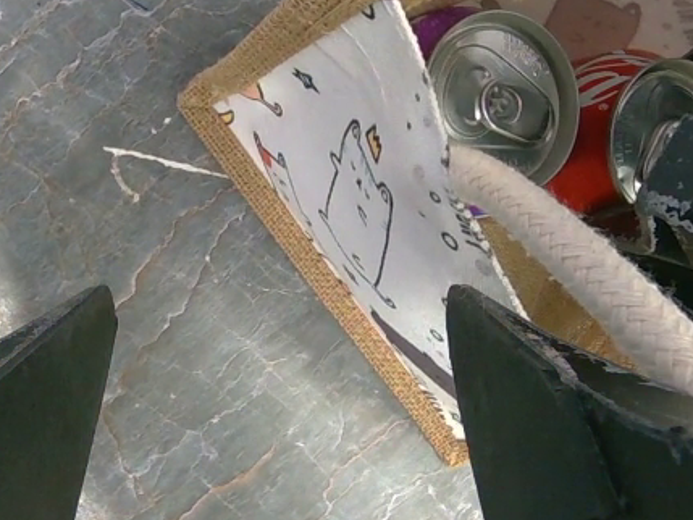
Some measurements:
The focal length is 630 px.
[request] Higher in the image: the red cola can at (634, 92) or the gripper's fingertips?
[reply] the red cola can at (634, 92)
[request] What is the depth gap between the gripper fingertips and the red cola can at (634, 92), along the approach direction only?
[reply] ~2.7 in
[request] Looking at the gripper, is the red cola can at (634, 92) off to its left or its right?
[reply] right
